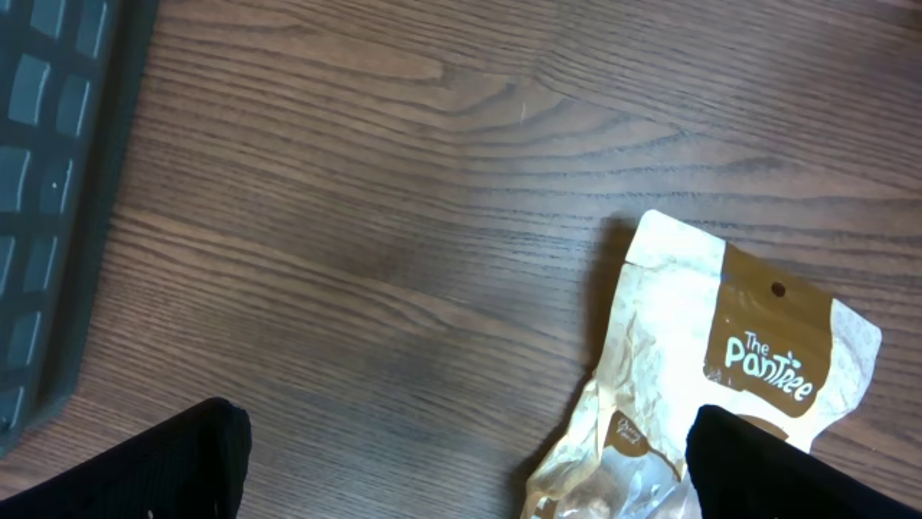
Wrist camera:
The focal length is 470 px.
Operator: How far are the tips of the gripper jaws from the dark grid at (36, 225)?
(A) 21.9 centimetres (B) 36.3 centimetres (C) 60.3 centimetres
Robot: A
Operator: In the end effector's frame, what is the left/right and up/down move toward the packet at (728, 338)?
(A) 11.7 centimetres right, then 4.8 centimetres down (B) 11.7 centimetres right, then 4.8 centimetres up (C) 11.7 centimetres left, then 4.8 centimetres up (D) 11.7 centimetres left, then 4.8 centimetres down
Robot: A
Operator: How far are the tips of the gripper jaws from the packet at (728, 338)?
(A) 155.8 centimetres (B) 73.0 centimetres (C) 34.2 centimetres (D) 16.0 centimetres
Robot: D
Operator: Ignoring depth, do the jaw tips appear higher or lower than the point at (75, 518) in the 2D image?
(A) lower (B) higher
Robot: B
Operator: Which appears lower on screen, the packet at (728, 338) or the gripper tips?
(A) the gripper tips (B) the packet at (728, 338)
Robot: A
